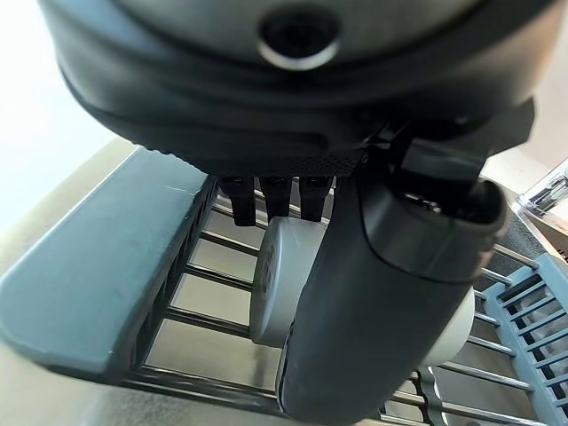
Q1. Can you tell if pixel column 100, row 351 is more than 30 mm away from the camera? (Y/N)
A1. Y

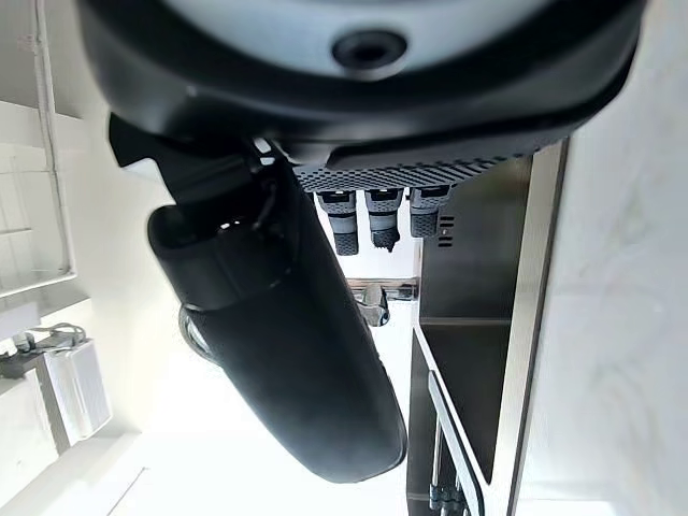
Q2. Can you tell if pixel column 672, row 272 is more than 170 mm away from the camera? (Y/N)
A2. N

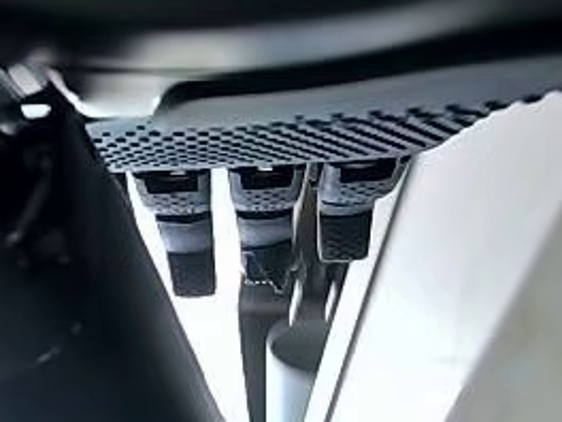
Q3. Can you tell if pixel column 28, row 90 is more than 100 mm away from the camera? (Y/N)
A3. N

